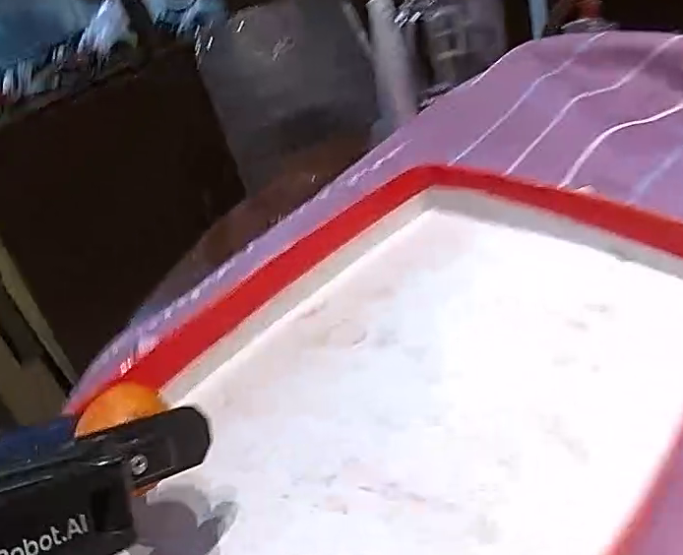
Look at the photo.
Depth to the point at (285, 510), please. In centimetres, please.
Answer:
20.4 centimetres
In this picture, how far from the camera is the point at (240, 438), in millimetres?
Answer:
241 millimetres
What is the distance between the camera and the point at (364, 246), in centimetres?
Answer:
34.5 centimetres
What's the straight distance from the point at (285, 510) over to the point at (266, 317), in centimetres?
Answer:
11.9 centimetres
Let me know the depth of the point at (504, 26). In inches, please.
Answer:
22.6 inches
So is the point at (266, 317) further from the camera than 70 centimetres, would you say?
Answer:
no
